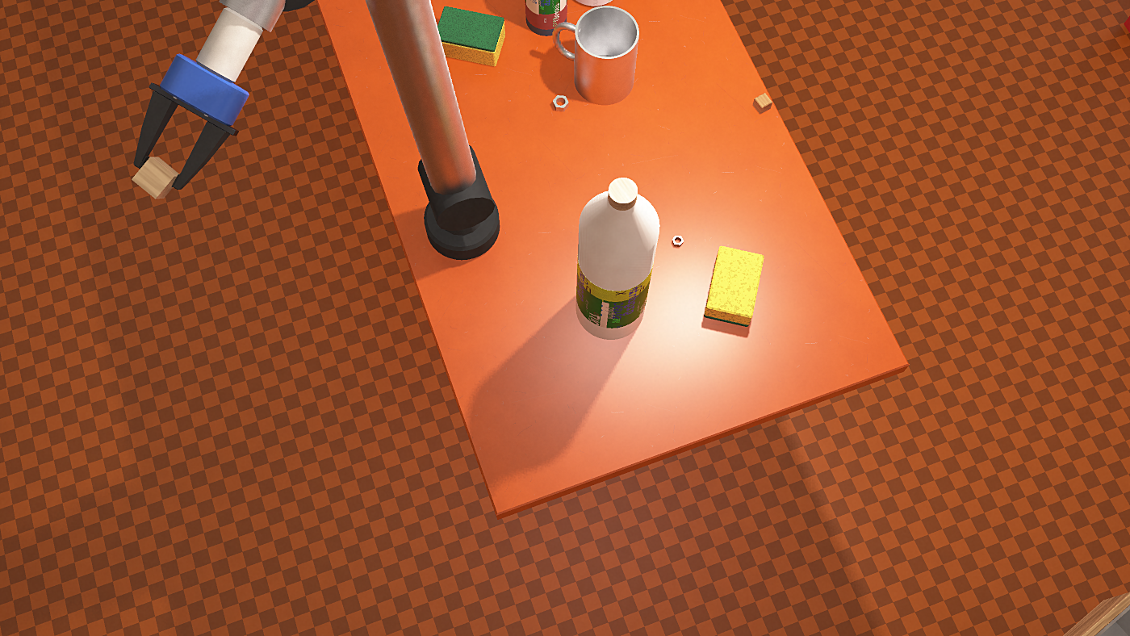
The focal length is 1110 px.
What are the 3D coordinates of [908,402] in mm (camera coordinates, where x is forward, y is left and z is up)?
(2215, -687, -169)

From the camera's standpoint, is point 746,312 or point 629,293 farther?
point 746,312

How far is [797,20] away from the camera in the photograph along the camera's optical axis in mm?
2564

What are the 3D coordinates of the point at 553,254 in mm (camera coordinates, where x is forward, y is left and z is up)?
(1447, 15, 83)

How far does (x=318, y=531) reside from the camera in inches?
83.14

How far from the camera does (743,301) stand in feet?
4.548

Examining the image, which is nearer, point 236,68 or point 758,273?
point 236,68

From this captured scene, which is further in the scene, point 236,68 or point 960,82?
point 960,82

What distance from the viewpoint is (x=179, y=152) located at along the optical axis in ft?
7.952

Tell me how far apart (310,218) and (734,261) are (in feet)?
4.037

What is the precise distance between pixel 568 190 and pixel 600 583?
0.898 metres

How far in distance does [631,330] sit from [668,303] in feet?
0.215

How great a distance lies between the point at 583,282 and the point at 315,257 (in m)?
1.182

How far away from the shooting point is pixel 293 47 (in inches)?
99.56

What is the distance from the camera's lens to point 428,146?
3.974 feet

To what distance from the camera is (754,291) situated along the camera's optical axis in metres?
1.391

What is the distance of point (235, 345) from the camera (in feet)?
7.394

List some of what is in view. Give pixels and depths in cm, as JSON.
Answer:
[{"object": "nut", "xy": [562, 100], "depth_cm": 153.1}, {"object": "bottle", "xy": [615, 260], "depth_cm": 118.6}]
